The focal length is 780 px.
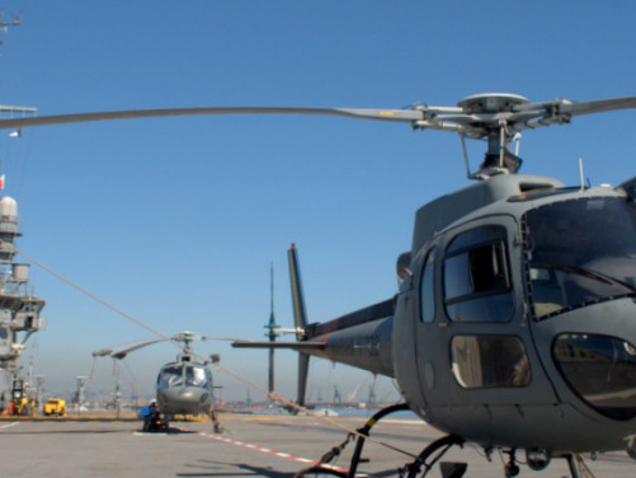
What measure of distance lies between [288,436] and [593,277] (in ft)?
68.8

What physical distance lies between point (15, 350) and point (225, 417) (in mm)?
14974

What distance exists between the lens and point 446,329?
707 centimetres

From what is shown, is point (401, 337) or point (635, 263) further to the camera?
point (401, 337)

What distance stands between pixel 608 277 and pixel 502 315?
0.89 meters

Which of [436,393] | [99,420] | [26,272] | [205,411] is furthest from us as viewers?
[26,272]

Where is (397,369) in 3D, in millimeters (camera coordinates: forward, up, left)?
(8247, -1370, -840)

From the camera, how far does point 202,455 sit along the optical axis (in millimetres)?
16845

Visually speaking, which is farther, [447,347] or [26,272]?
[26,272]

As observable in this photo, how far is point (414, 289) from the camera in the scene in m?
7.86

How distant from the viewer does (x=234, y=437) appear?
24311 mm

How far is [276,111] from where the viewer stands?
7.76 meters

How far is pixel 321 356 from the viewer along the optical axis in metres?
12.4

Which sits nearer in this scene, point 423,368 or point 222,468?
point 423,368

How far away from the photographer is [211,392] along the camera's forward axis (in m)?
29.4

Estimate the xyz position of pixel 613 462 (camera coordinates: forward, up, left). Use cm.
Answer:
(1733, -490, -650)

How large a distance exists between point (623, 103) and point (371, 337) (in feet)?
14.2

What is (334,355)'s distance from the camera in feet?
38.7

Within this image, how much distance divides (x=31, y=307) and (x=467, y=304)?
51.8 meters

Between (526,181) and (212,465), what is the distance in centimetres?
917

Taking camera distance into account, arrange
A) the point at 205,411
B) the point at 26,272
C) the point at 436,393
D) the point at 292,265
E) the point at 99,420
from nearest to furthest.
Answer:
the point at 436,393 → the point at 292,265 → the point at 205,411 → the point at 99,420 → the point at 26,272

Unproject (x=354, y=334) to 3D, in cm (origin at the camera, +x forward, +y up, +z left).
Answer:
(1097, -134, -51)

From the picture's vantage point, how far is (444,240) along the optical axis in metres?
7.53
